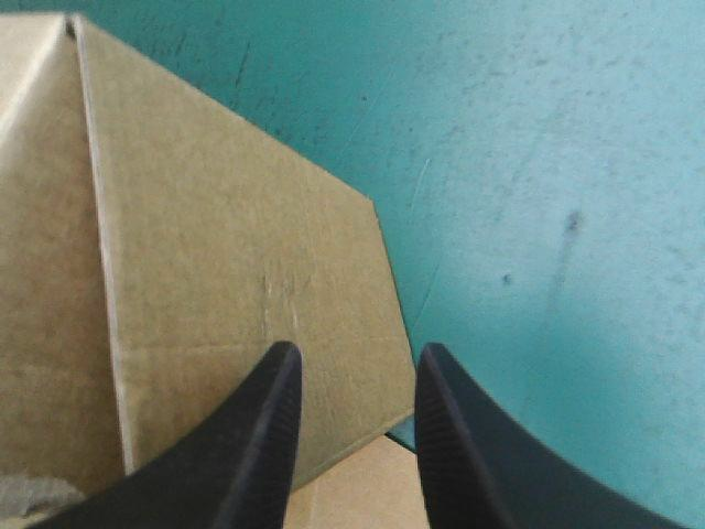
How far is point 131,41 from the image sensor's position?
0.34m

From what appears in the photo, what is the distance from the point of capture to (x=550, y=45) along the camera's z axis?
0.830 feet

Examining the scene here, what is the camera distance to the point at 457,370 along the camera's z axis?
0.346ft

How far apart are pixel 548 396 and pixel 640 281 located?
6.2cm

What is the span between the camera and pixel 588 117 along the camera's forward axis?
0.799 feet

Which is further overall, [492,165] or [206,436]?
[492,165]

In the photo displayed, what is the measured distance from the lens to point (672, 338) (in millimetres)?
222

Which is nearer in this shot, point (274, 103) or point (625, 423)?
point (625, 423)

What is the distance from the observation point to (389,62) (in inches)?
11.04

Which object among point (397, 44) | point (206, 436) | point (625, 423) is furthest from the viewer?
point (397, 44)

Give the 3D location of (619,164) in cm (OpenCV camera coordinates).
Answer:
(11.6, -3.2, 23.7)

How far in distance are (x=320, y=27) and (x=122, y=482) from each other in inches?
10.67

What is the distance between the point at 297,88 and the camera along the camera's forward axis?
0.30m

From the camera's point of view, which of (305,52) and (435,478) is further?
(305,52)

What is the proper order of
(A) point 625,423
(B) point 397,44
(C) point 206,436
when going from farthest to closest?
(B) point 397,44, (A) point 625,423, (C) point 206,436

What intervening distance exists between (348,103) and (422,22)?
0.05 meters

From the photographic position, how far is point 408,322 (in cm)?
26.1

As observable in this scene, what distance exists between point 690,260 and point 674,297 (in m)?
0.02

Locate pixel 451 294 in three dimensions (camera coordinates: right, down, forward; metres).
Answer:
(0.047, 0.026, 0.255)

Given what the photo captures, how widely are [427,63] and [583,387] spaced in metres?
0.17

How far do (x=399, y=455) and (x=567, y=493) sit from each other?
19.7cm

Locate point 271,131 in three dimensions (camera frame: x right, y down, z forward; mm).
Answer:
(-44, -59, 301)

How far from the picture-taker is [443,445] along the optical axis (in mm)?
92
